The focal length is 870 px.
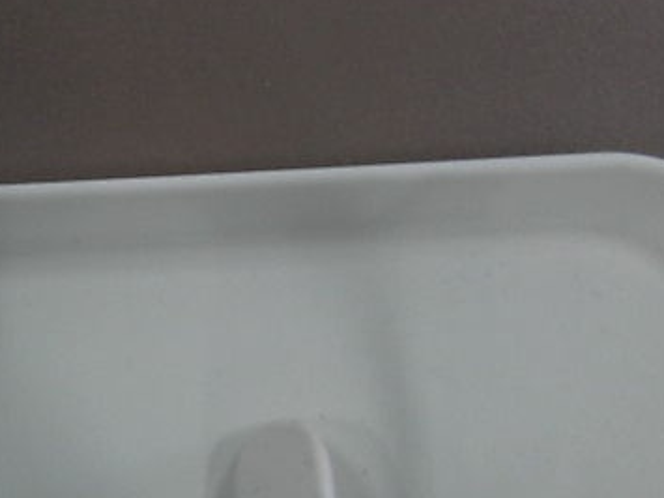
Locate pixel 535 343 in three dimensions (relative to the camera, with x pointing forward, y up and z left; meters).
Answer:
(0.170, -0.018, -0.038)

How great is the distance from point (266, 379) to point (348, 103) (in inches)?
2.31

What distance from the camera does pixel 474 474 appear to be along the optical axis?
16.3cm

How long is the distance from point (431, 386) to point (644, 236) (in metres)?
0.050

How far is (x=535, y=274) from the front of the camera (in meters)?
0.173

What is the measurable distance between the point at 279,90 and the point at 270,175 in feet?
0.069

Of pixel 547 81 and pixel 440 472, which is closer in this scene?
pixel 440 472

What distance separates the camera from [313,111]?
0.180 metres

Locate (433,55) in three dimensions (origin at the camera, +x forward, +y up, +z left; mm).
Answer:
(185, 39, -20)

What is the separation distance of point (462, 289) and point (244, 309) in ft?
0.139

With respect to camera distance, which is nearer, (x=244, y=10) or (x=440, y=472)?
(x=440, y=472)

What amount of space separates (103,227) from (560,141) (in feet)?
0.303

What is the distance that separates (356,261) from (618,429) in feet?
0.189

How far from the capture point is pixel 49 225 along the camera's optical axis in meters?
0.167

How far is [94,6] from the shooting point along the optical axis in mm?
183

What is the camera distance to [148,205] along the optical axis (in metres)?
0.168

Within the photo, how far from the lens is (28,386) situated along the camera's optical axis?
161 mm

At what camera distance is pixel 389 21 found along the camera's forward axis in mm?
186

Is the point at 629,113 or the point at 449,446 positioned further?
the point at 629,113

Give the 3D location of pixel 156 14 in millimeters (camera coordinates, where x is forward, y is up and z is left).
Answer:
(184, 49, 37)

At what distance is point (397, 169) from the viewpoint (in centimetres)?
17.2
